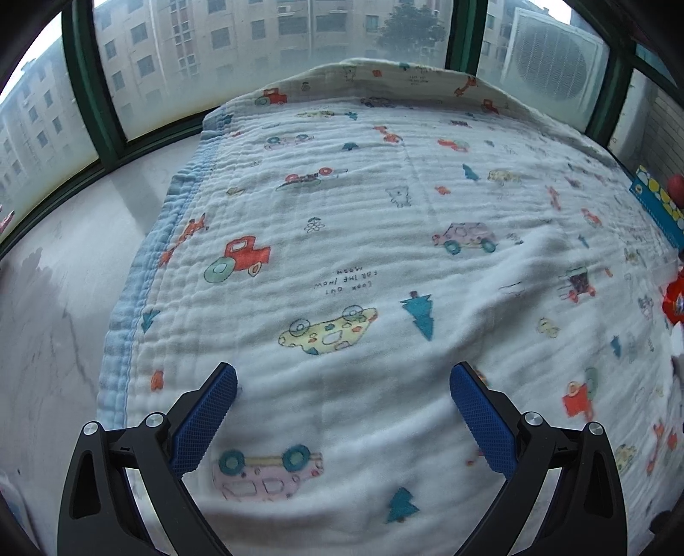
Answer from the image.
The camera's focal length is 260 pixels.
Question: Along the viewing direction, how far away is the surface at <492, 182> in metres? Reply in plain English.
Answer: 0.210 m from the camera.

Question: Along the viewing direction, how far away is the surface at <397, 290> in metres? Reply in plain English.
Answer: 0.143 m from the camera.

Question: Along the viewing direction, how far away is the surface at <307, 216> in metres? Reply in plain English.
Answer: 0.176 m from the camera.

Question: Along the viewing direction, how far away is the surface at <381, 401> in metres? Reply in plain English.
Answer: 0.108 m from the camera.

